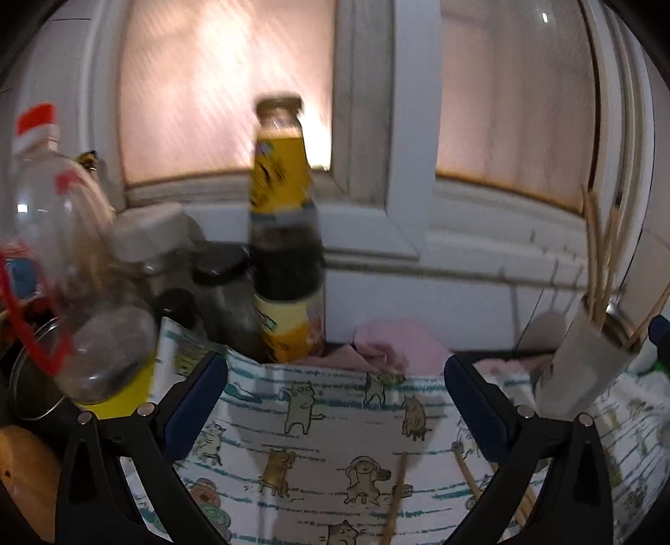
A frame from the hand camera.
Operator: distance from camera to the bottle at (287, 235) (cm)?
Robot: The estimated depth of the bottle at (287, 235) from the camera is 17.0 cm.
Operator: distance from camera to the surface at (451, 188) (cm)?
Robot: The estimated depth of the surface at (451, 188) from the camera is 25.9 cm.
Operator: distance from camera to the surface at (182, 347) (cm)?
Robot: The estimated depth of the surface at (182, 347) from the camera is 16.1 cm.
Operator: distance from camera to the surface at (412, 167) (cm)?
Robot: The estimated depth of the surface at (412, 167) from the camera is 18.9 cm.
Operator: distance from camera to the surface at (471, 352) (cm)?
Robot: The estimated depth of the surface at (471, 352) from the camera is 26.7 cm.
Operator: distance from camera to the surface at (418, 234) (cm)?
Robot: The estimated depth of the surface at (418, 234) from the camera is 22.0 cm.
